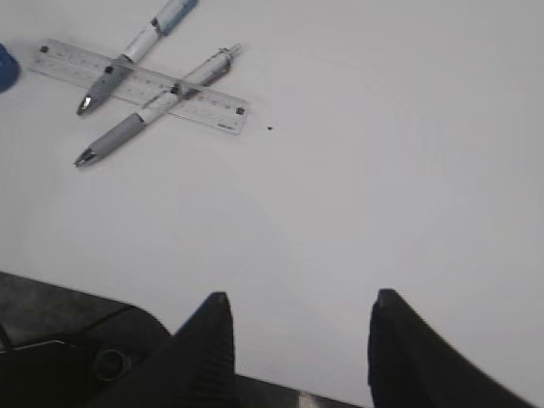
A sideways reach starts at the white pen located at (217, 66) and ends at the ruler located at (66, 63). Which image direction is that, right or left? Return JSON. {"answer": "left"}
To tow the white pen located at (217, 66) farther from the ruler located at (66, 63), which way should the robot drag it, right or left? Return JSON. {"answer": "right"}
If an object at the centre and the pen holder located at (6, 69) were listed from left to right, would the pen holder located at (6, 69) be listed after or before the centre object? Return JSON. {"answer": "before"}
